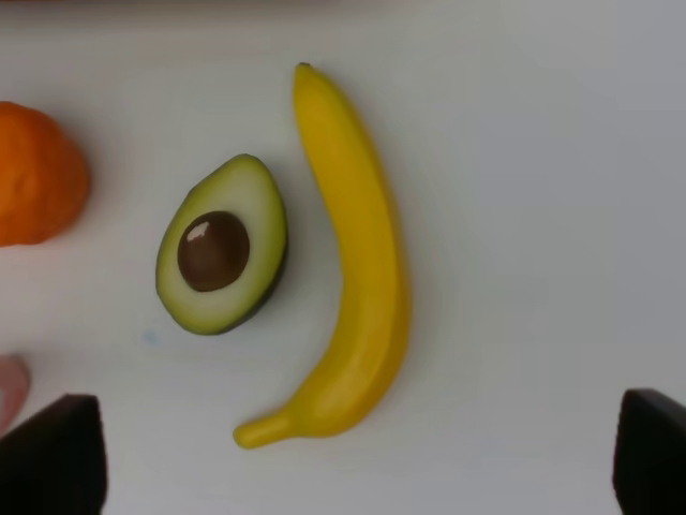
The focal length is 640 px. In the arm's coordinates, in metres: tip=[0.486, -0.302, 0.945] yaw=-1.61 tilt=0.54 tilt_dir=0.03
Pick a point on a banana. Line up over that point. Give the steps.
Banana: at (359, 269)
Where the gripper would land: (367, 385)
Gap right in the image ≈ -0.003 m
Gap up in the image ≈ 0.054 m
Image right, in the arm's axes = (cos(yaw), sin(yaw)) = (cos(-1.61), sin(-1.61)) = (-0.039, -0.999)
Image up, in the arm's axes = (-sin(yaw), cos(yaw)) = (0.999, -0.039)
Move = gap right × image right + gap up × image up = -0.003 × (-0.039, -0.999) + 0.054 × (0.999, -0.039) = (0.054, 0.001) m
Target = tip + move = (0.486, -0.302) + (0.054, 0.001) = (0.540, -0.301) m
Length of the move = √(0.054² + 0.001²) = 0.054 m
Lined up before moving (within 0.02 m)? 0.054 ≥ 0.02, so no
